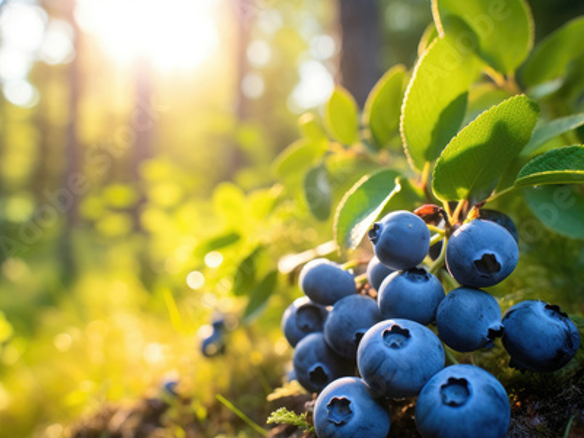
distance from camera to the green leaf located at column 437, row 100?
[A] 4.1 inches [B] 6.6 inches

A

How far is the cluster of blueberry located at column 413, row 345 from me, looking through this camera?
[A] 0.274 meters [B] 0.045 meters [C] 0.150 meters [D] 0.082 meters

D

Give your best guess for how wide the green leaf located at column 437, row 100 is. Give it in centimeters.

1.1 centimeters

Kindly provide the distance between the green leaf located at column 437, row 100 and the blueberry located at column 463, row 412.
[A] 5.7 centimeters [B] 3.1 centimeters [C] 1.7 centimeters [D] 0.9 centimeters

A

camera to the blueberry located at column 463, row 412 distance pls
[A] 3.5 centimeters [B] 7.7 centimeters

B

